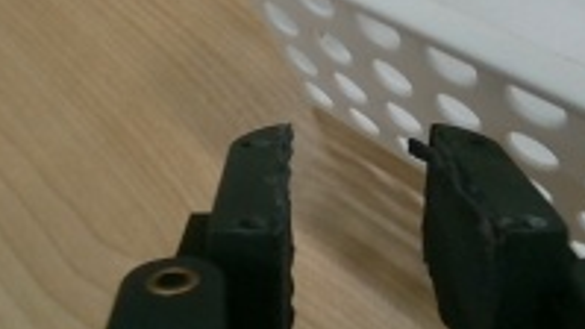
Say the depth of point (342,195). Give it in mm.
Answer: 158 millimeters
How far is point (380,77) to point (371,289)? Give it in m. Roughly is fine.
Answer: 0.06 meters
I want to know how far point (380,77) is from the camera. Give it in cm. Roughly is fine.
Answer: 10 centimeters
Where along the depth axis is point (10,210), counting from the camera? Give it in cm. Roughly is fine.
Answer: 18 centimeters
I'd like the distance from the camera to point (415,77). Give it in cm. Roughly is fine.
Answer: 9 centimeters
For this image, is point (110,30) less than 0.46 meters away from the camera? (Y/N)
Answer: Y
